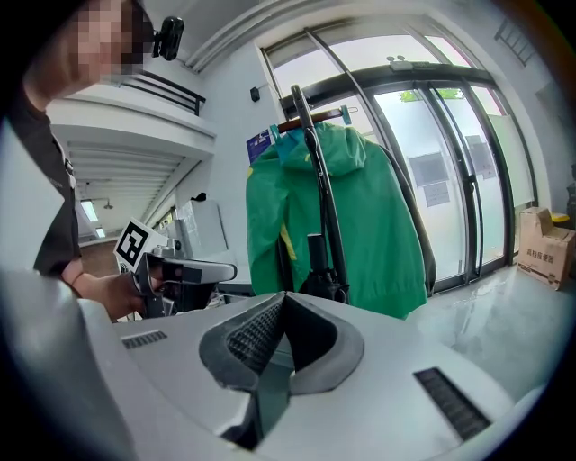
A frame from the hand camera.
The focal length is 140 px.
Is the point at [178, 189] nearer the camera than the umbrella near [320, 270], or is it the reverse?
Between the point at [178, 189] and the umbrella near [320, 270], the one closer to the camera is the umbrella near [320, 270].
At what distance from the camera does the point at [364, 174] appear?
The point at [364, 174] lies at roughly 35 centimeters from the camera.
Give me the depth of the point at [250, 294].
In camera coordinates, the point at [250, 294] has a depth of 110 centimeters.
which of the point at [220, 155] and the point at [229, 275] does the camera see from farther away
Of the point at [220, 155] and the point at [229, 275], the camera is farther from the point at [220, 155].
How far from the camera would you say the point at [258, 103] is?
From the look of it, the point at [258, 103] is 132 centimeters from the camera.
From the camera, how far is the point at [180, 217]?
From the lens, the point at [180, 217] is about 160 centimeters away.
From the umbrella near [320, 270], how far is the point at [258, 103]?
The actual distance between the umbrella near [320, 270] and the point at [258, 103] is close to 200 centimeters.
